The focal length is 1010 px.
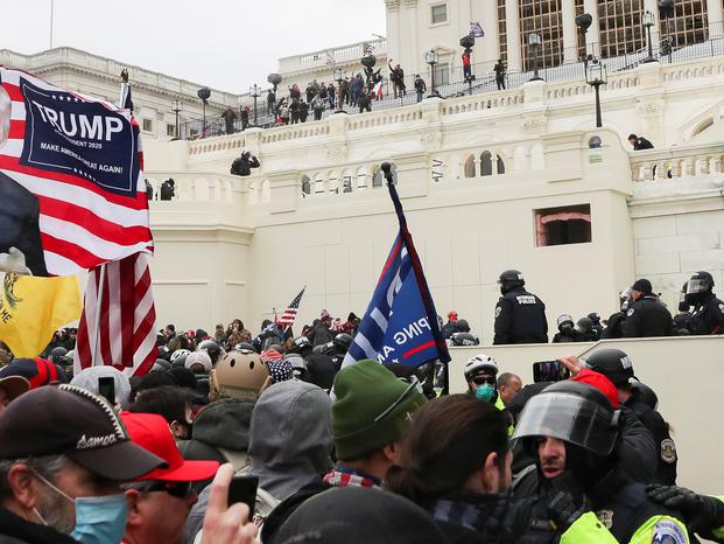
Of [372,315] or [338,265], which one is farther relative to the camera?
[338,265]

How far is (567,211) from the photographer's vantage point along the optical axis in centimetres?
1866

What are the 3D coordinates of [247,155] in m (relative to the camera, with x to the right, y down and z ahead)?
(-3.07, -3.10, 26.87)

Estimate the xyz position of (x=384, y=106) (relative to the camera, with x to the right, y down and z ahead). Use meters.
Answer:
(0.85, -6.56, 40.44)

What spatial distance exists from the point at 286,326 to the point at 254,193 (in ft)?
23.3

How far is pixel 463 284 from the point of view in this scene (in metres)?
19.4

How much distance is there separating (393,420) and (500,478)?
1.55ft

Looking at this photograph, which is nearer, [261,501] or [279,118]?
[261,501]

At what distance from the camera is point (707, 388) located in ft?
27.9

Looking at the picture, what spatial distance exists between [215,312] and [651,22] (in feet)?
101

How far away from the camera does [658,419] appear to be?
633cm

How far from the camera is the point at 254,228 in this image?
2214cm

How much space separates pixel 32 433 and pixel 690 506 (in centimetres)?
206

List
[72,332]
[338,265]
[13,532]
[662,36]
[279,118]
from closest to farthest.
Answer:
[13,532]
[72,332]
[338,265]
[279,118]
[662,36]

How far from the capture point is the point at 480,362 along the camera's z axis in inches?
310

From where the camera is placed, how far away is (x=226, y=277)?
2183 centimetres

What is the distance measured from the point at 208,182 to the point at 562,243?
807cm

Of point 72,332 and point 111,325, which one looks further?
point 72,332

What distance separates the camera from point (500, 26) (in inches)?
2286

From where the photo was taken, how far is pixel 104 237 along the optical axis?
6.99 m

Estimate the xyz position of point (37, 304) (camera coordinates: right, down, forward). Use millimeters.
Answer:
(-3021, 298, 9197)

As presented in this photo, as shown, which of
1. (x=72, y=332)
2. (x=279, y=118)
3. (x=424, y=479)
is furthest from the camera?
(x=279, y=118)

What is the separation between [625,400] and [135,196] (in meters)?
3.66
